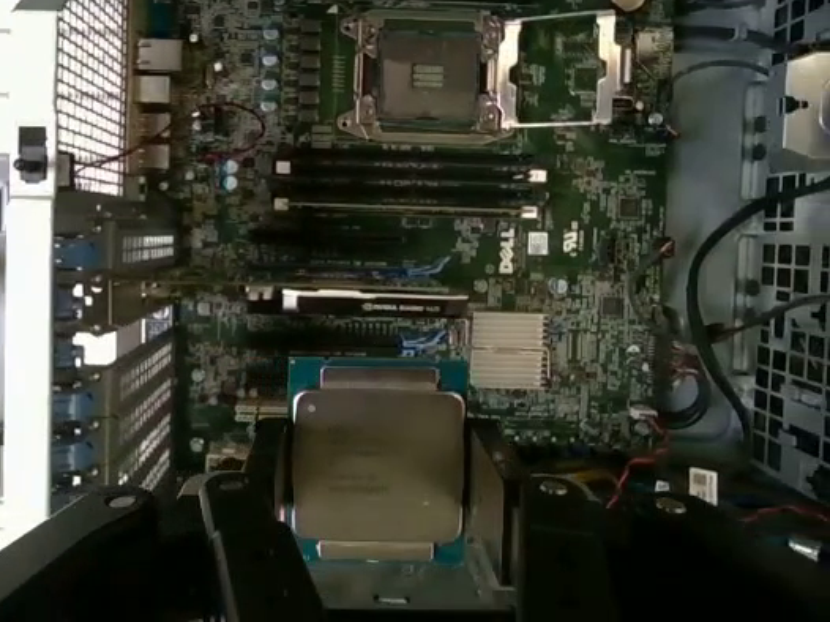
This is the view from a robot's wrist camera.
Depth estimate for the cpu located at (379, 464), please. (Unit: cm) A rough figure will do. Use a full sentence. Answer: The cpu located at (379, 464) sits 16 cm from the camera.
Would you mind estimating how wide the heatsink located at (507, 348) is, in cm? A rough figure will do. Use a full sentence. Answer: The real width of the heatsink located at (507, 348) is roughly 4 cm.
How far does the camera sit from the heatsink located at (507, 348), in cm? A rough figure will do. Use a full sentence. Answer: Relative to the camera, the heatsink located at (507, 348) sits at a depth of 36 cm.
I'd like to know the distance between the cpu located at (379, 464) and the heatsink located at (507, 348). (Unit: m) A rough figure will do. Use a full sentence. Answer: Going straight from the cpu located at (379, 464) to the heatsink located at (507, 348) covers 0.23 m.
